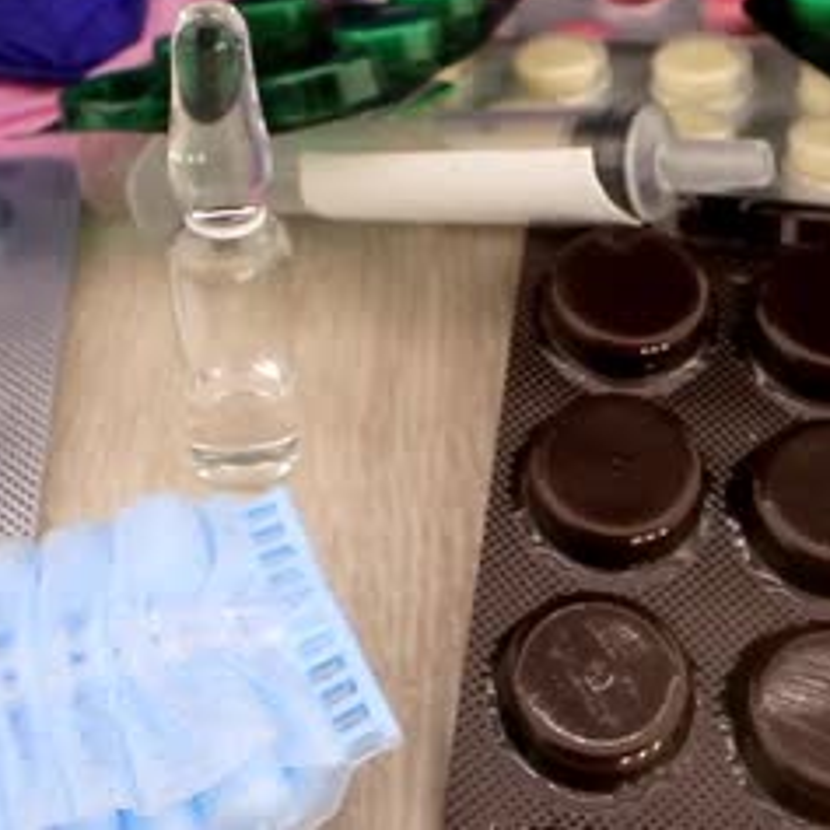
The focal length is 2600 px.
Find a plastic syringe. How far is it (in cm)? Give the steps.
Position in the image: (485, 169)
Edges: (127, 183), (772, 162)
Apparent size = √((772 - 127)² + (183 - 162)²) = 645 px
Real size ≈ 7.5 cm
Distance = focal length × real size / apparent size = 2600 × 7.5 / 645 = 30.2 cm
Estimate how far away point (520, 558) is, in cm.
26.8
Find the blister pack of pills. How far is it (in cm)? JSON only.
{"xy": [646, 40], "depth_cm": 33.5}
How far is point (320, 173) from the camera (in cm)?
31.0
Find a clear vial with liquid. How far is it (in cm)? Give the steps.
Position in the image: (229, 260)
Edges: (208, 5), (250, 485)
Apparent size = √((250 - 208)² + (485 - 5)²) = 482 px
Real size ≈ 5.4 cm
Distance = focal length × real size / apparent size = 2600 × 5.4 / 482 = 29.1 cm
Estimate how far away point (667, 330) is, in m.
0.284
